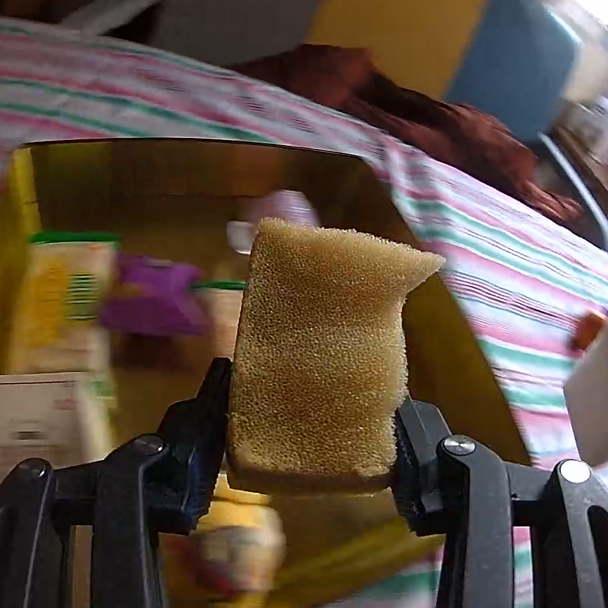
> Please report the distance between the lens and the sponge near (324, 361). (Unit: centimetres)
10.0 centimetres
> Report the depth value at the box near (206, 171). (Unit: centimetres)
29.4 centimetres
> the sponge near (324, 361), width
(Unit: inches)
1.8 inches
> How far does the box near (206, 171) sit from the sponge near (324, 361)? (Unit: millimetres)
229 millimetres
